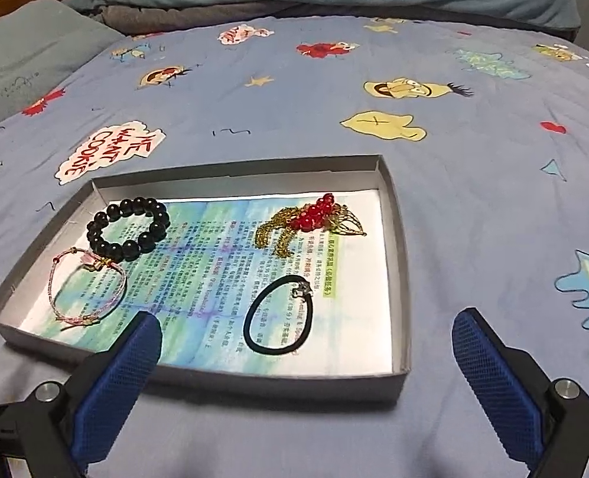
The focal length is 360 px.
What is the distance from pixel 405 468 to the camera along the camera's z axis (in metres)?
0.14

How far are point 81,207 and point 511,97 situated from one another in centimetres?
57.9

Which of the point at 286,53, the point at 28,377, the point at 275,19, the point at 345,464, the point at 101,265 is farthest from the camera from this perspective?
the point at 275,19

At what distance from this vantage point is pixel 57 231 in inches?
11.54

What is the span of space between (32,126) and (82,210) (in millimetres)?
414

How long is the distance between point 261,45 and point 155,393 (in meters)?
0.77

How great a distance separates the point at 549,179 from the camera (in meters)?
0.29

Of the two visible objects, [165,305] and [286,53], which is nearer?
[165,305]

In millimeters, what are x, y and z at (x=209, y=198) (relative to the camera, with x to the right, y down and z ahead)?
(-79, -37, 330)

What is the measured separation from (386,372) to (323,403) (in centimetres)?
3.7

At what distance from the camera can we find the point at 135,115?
1.714 ft

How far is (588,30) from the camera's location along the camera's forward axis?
4.745 ft

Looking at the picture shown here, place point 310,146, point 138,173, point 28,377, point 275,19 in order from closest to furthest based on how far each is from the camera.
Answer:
1. point 28,377
2. point 138,173
3. point 310,146
4. point 275,19

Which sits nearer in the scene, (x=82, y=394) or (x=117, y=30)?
(x=82, y=394)

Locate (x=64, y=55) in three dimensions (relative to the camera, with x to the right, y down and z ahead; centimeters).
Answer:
(-69.0, -53.1, 81.8)

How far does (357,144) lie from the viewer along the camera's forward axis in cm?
37.0

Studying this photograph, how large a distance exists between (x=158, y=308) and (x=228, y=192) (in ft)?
0.42

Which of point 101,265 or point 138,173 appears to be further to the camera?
point 138,173

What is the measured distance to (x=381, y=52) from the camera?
2.070ft

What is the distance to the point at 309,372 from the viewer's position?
0.19 meters

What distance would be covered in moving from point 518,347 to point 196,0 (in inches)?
49.56

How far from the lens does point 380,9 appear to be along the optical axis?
91.3cm

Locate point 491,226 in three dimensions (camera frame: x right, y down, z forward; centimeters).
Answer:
(15.5, -0.8, 25.6)
